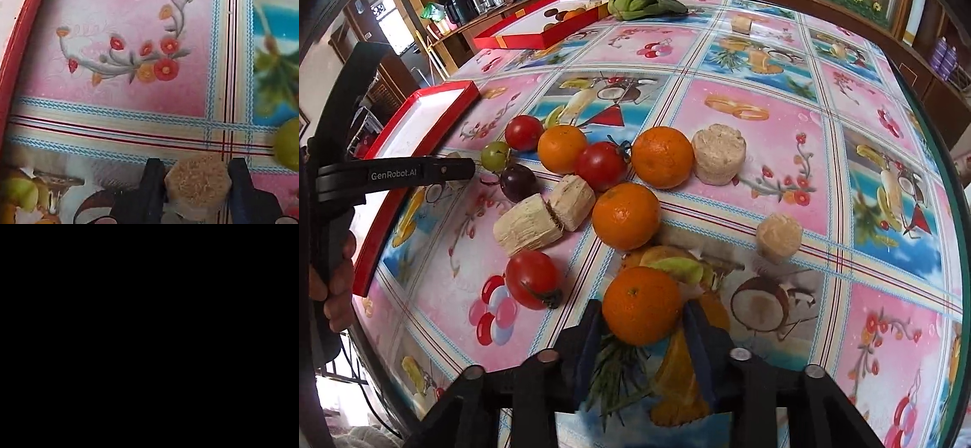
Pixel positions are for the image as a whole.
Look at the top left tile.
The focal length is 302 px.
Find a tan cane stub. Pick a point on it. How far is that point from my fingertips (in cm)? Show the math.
Where the fingertips would meet: pixel (194, 167), depth ≈ 13.1 cm
Tan cane stub: pixel (196, 190), depth ≈ 10.1 cm
Forward = object depth - fingertip depth = 10.1 - 13.1 = -3.0 cm
Right of the fingertips ≈ 0.1 cm
Down from the fingertips ≈ 0.1 cm
Distance = sqrt(forward^2 + right^2 + down^2) = sqrt((-3.0)^2 + 0.1^2 + 0.1^2) = 3.0 cm
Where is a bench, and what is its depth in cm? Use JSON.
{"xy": [130, 2], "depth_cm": 15.8}
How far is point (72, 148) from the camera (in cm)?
12.7
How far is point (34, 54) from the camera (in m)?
0.142
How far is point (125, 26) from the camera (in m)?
0.153
